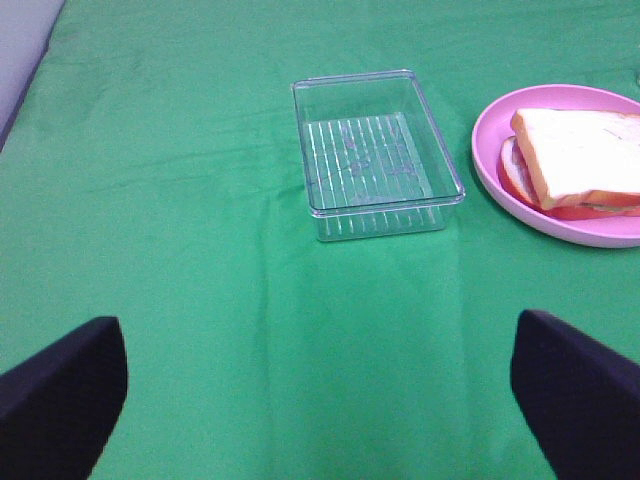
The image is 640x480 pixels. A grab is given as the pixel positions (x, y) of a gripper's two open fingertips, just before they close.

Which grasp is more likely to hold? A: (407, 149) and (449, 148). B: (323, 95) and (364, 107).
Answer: A

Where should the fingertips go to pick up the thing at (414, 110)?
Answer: [[399, 146], [451, 135]]

